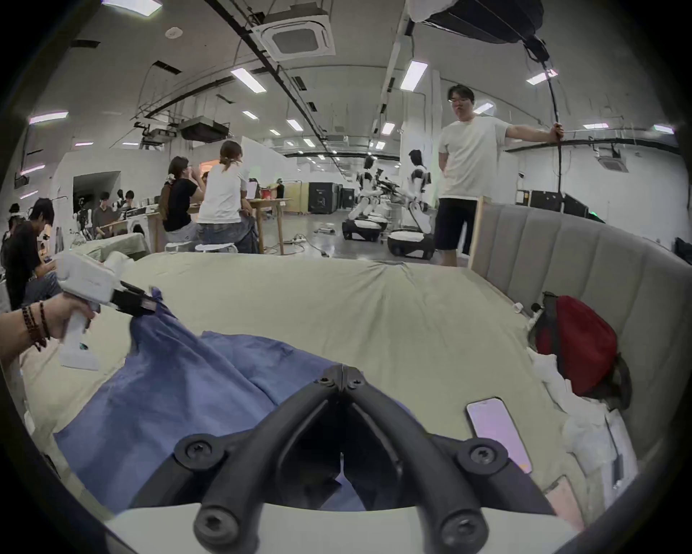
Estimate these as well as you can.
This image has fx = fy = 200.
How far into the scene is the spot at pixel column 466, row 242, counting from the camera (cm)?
128.0 centimetres
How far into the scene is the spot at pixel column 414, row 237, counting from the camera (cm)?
262.3 centimetres
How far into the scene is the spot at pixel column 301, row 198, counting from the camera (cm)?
721.8 centimetres
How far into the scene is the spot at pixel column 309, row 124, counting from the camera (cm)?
579.3 centimetres
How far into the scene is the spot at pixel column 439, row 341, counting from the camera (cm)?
41.6 centimetres
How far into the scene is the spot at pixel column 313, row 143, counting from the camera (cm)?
699.5 centimetres
